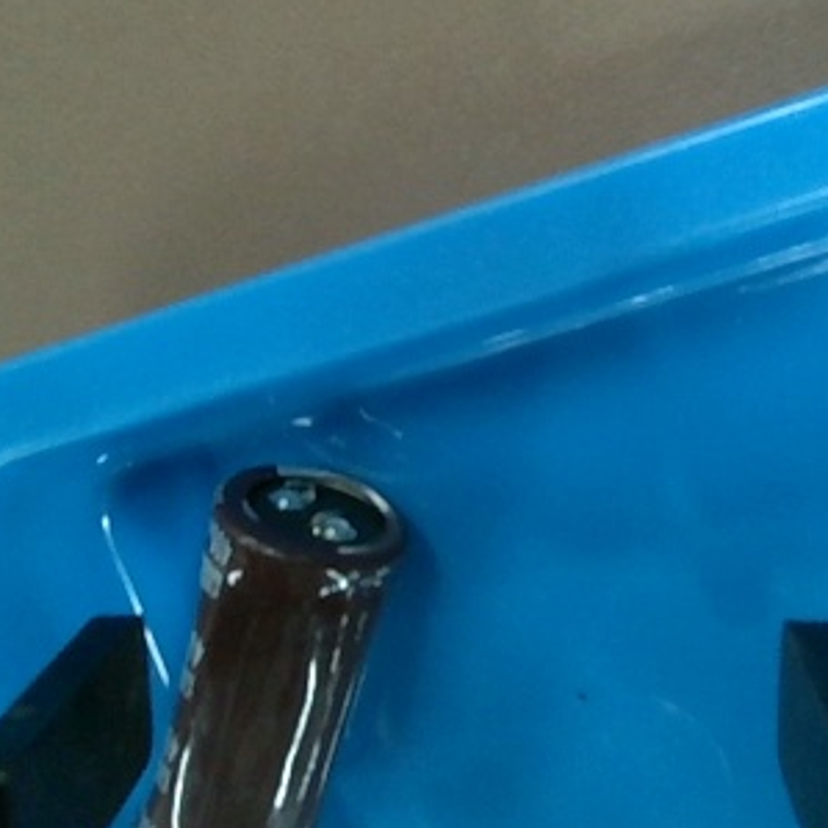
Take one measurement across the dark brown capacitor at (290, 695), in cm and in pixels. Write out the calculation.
True span: about 2.5 cm
Endpoints: (187, 670), (351, 711)
Span in the image = sqrt((351 - 187)^2 + (711 - 670)^2) = 169 px
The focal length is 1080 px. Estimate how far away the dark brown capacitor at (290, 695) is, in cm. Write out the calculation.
Distance = focal length * true span / span in the image = 1080 * 2.5 / 169 = 16.0 cm
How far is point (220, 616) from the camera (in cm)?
15.1
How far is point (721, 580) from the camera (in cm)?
16.8
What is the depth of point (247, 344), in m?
0.141
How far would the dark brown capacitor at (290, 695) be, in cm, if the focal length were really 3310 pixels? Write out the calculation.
Distance = focal length * true span / span in the image = 3310 * 2.5 / 169 = 49.0 cm
